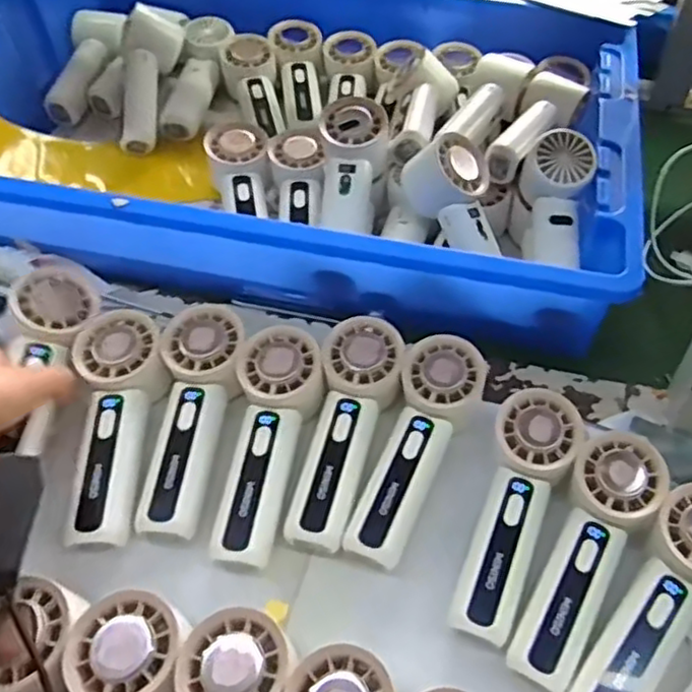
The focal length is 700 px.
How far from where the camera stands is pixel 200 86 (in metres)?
0.753

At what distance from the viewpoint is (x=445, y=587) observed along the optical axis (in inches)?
17.98

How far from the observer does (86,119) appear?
76.9 cm

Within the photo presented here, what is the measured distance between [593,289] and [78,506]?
14.43 inches

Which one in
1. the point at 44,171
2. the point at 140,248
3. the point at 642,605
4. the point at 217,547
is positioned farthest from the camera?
the point at 44,171

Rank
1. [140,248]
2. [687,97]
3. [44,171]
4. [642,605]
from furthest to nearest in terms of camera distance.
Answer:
[687,97] > [44,171] > [140,248] > [642,605]

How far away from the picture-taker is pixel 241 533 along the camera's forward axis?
1.487ft

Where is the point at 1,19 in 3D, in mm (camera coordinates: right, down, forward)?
(-338, -325, 726)

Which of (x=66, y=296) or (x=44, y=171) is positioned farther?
(x=44, y=171)

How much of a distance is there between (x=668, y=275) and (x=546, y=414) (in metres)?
0.250

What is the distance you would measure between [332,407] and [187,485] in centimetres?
10.4

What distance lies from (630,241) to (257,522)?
1.065 feet

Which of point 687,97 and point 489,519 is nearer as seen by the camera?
point 489,519

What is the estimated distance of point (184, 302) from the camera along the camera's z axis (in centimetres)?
61.0

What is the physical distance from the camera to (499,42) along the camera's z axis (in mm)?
757

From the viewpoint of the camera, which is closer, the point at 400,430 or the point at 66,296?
the point at 400,430

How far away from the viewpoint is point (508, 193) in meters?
0.605

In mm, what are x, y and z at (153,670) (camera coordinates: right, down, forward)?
(-97, 168, 397)

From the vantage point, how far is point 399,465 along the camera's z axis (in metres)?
0.464

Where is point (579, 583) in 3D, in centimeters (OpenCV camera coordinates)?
(14.2, 14.3, 42.1)

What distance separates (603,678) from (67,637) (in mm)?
292

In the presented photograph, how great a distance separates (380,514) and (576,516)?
0.125 metres

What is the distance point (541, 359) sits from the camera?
1.877ft
